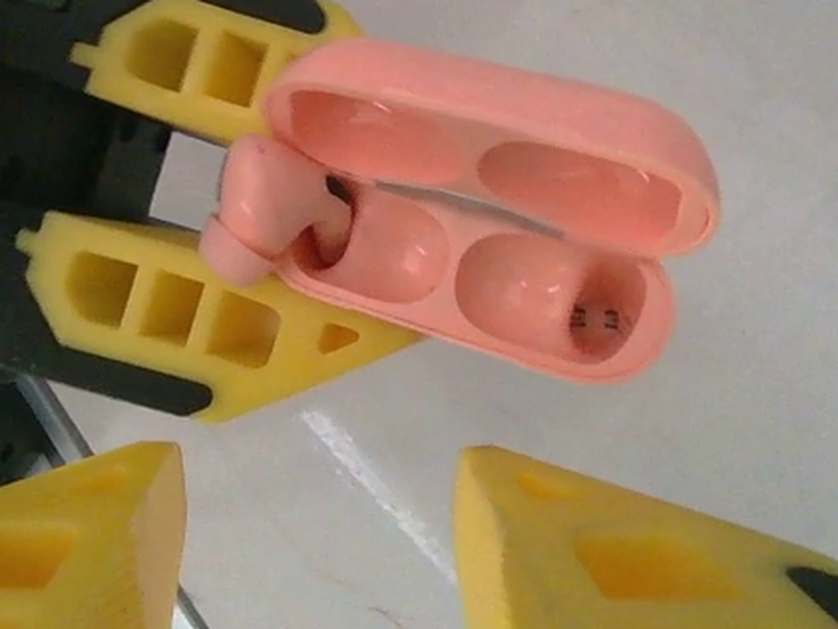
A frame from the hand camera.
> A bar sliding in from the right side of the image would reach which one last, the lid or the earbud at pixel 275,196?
The earbud.
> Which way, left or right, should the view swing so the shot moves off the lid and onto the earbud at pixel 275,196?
Left.
